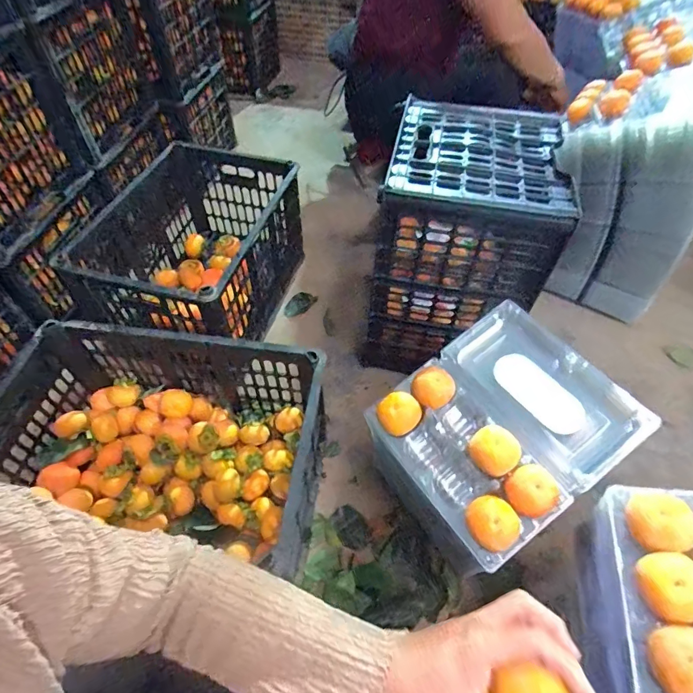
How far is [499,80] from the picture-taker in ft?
3.95

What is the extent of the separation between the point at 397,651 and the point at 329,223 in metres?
1.46

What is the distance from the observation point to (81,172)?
960 mm

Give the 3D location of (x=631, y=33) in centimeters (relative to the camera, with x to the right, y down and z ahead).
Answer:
(75.1, -82.6, 111.1)

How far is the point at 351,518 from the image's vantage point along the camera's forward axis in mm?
825

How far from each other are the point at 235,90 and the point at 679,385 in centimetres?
214.8

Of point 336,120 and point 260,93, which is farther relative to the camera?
point 260,93

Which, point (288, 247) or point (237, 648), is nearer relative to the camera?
point (237, 648)

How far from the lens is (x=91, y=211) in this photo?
1.01 meters

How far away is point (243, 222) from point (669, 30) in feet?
3.91

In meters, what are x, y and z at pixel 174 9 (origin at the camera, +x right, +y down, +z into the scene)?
(-0.470, -0.918, 1.148)

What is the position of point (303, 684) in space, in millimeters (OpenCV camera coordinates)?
(-30, 236, 294)

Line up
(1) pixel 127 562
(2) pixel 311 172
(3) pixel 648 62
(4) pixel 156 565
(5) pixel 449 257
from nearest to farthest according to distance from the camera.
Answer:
1. (1) pixel 127 562
2. (4) pixel 156 565
3. (5) pixel 449 257
4. (3) pixel 648 62
5. (2) pixel 311 172

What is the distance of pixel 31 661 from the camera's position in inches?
8.47

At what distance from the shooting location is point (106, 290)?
84.5cm

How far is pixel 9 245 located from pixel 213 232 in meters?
0.53

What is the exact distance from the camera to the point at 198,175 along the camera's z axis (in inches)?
44.90

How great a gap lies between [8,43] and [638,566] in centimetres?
126.1

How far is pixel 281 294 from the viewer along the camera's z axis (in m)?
1.17

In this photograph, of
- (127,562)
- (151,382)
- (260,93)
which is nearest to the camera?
(127,562)

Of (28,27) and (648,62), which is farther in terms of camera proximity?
(648,62)

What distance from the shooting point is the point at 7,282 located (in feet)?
2.75

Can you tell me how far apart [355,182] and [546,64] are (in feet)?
2.15
